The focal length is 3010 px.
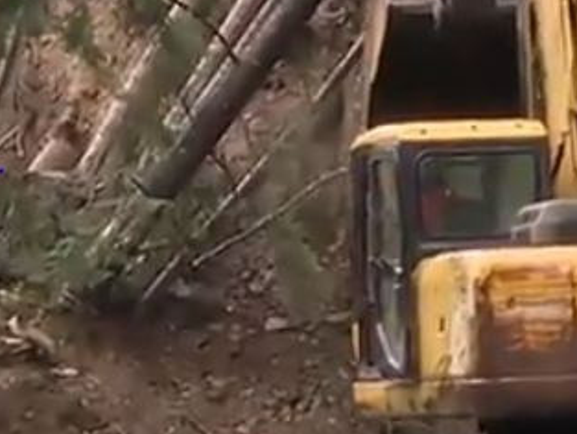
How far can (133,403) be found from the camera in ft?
82.2

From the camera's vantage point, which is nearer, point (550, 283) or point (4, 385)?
point (550, 283)

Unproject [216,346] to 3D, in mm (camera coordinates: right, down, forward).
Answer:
(-621, 1113, 26004)

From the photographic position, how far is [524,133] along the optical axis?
1672cm

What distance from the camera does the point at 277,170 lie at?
26.1 m

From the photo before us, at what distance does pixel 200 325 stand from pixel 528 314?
432 inches

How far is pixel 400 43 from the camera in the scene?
1909cm

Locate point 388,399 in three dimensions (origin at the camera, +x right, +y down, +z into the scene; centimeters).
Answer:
(55, 102, 1683)

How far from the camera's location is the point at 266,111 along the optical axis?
28.6 metres

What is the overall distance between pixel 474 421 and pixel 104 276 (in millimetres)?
9105

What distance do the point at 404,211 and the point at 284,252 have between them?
8.68 meters

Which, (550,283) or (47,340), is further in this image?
(47,340)

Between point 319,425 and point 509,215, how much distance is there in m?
8.45

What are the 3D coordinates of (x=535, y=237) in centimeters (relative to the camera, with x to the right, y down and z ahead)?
(128, 10, 1573)

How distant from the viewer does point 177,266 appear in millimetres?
25662

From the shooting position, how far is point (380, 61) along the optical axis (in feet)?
62.7

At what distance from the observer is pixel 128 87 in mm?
25278

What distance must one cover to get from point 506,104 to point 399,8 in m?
1.08

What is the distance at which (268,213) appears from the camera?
84.3 feet

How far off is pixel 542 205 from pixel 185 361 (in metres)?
10.2

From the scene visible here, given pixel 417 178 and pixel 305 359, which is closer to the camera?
pixel 417 178
